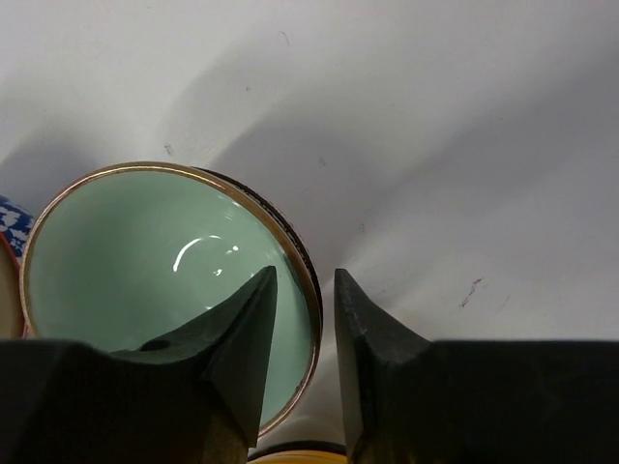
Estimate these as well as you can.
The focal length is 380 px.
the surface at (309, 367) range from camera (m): 0.14
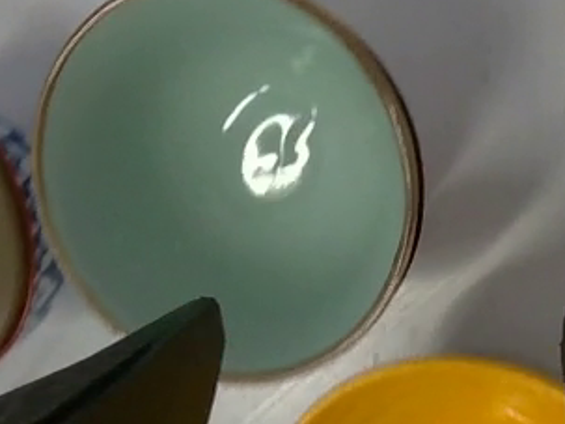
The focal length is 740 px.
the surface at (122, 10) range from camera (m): 0.22
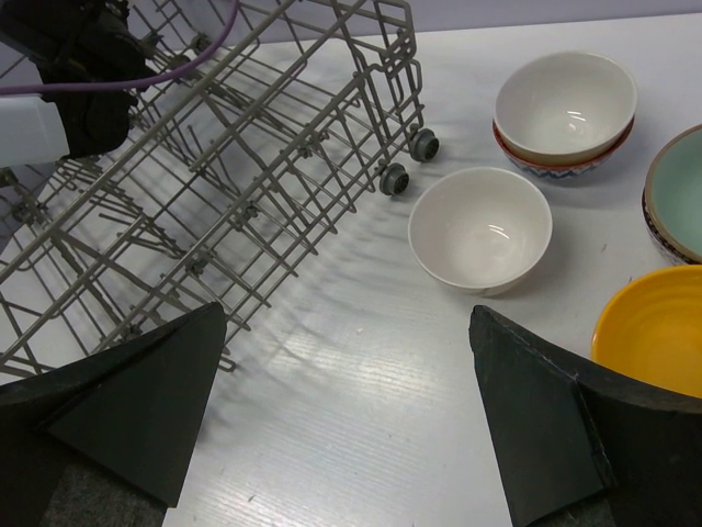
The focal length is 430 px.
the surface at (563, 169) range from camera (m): 0.37
